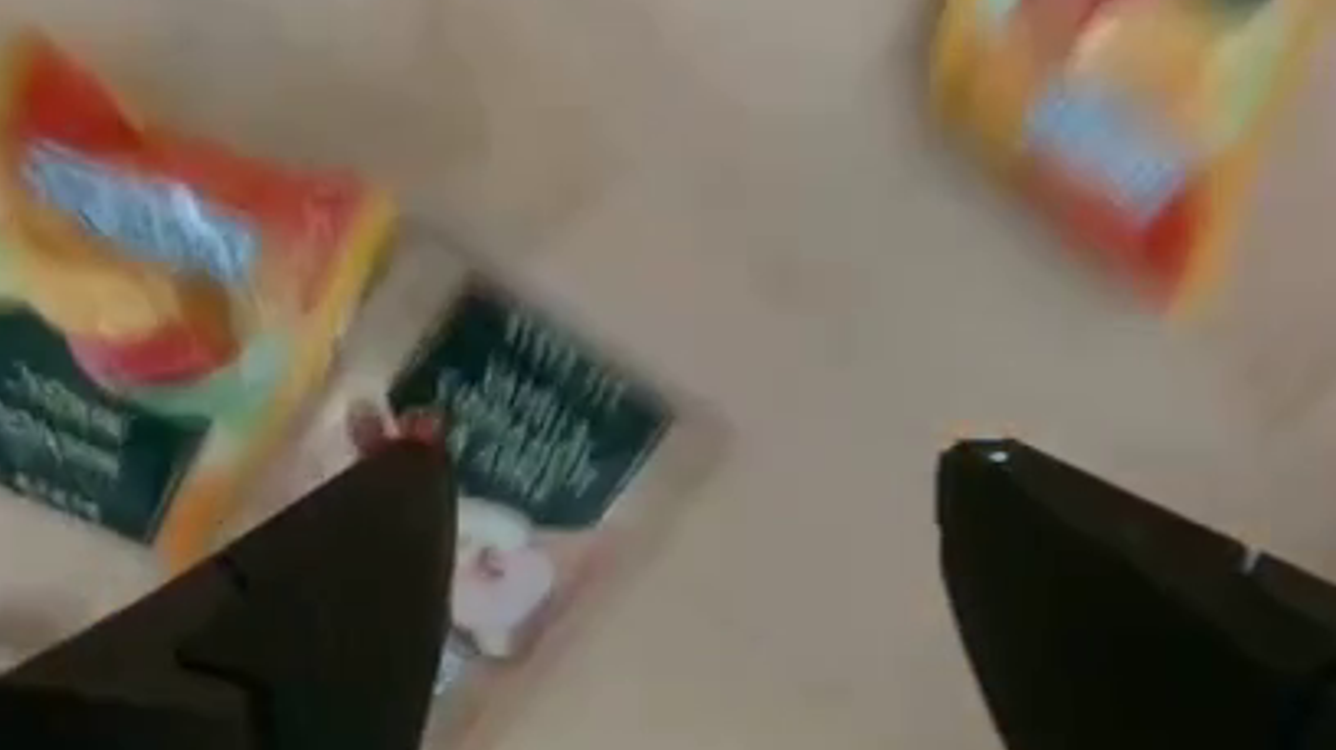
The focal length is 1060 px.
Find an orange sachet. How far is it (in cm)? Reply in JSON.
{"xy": [103, 309], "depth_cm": 16.6}
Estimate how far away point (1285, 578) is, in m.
0.07
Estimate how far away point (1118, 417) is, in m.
0.20
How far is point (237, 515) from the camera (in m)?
0.18
